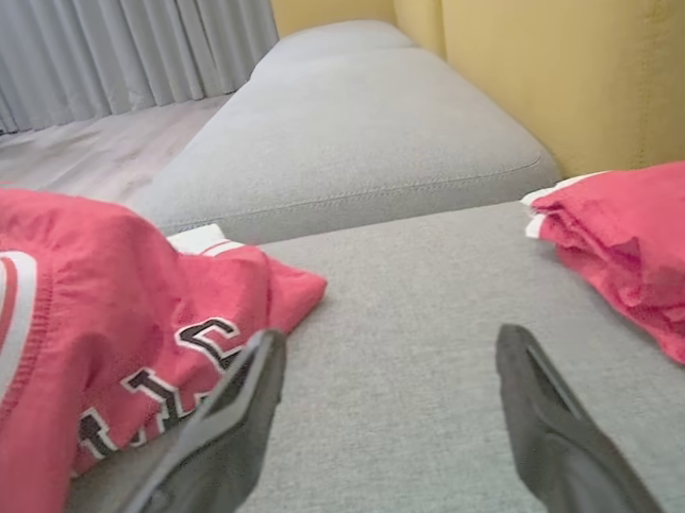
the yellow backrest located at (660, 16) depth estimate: 482mm
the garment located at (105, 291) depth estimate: 221mm
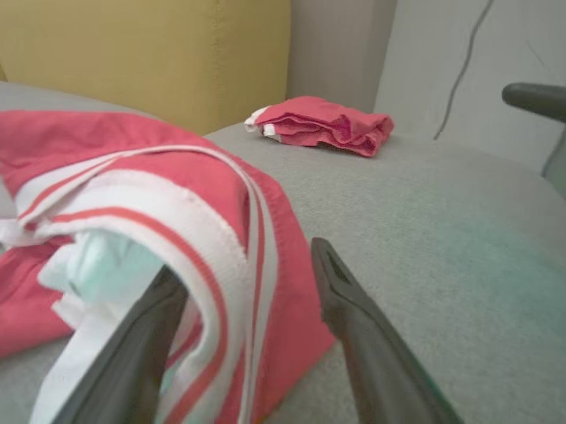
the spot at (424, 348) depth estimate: 145mm
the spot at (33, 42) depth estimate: 861mm
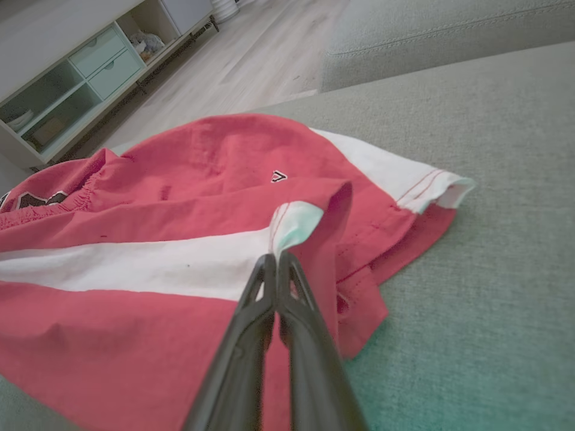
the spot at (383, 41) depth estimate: 443mm
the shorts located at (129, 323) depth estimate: 141mm
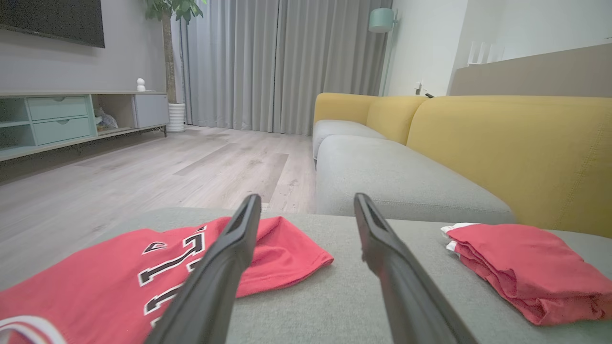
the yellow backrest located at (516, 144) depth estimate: 750mm
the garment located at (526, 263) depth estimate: 264mm
